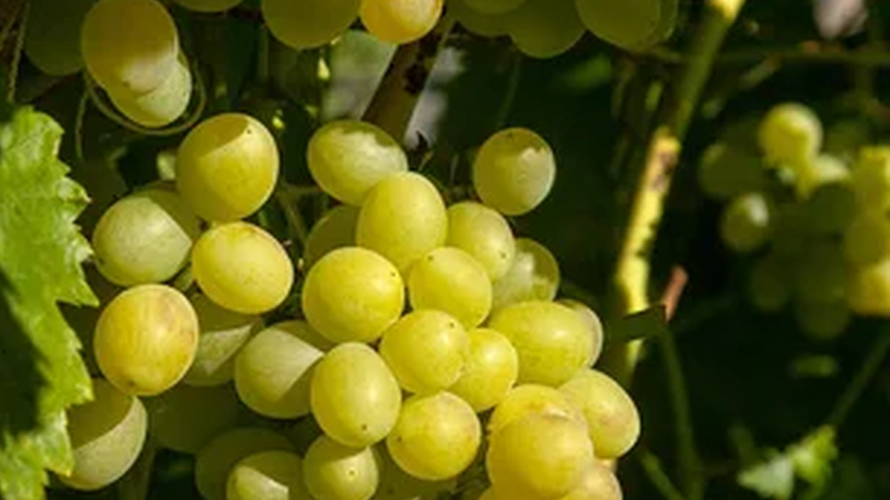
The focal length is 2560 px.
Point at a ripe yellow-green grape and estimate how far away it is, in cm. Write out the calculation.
Pixel: (146, 338)
Edge pixels: (120, 388), (170, 289)
Apparent span = √((170 - 120)² + (388 - 289)²) = 111 px
Physical span ≈ 1.9 cm
Depth = focal length × physical span / apparent span = 2560 × 1.9 / 111 = 43.8 cm
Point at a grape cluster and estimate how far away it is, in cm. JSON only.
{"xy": [356, 385], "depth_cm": 45.4}
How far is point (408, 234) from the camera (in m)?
0.464
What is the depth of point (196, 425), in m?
0.484
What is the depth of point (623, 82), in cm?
66.9
